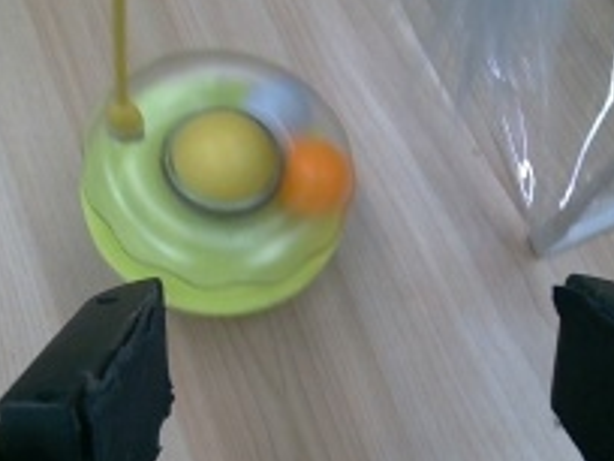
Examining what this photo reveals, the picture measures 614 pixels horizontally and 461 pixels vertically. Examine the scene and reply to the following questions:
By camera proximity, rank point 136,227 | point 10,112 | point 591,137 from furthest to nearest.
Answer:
point 591,137 → point 10,112 → point 136,227

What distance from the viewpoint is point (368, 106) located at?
278mm

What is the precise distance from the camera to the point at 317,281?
250mm

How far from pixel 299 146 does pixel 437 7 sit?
5.17 inches

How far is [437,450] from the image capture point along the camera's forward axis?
0.234m

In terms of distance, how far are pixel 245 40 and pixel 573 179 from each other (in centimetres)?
15.0

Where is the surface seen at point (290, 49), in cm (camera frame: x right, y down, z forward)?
(-0.7, -7.6, 28.2)

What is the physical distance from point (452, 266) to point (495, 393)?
0.051 metres

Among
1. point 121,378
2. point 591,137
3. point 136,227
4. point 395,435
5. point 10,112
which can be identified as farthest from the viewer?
point 591,137

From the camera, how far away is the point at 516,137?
0.924 ft

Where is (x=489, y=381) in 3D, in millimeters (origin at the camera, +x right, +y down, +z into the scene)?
(69, 57, 245)

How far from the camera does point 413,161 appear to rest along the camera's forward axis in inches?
10.71

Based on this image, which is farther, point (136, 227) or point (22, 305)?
point (22, 305)

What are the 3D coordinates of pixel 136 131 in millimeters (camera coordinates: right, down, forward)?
(-51, -30, 199)

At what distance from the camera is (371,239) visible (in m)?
0.258

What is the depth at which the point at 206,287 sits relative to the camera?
0.654ft

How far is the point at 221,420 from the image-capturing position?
230 millimetres

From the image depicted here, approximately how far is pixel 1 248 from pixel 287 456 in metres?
0.130

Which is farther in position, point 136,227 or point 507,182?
point 507,182

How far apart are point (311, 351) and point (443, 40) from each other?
5.88 inches

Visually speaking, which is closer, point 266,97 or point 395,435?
point 266,97

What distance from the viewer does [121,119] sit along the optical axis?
0.646 ft

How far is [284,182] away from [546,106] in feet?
0.479
